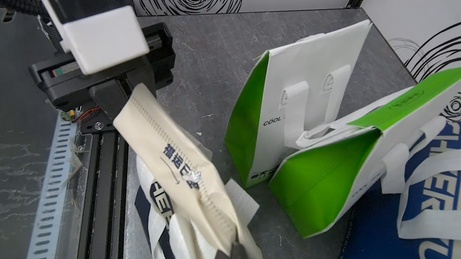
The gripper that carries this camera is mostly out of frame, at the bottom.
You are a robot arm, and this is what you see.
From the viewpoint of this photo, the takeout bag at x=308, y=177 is 293mm away.
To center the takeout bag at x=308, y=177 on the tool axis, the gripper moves 101mm to the right and 96mm down.
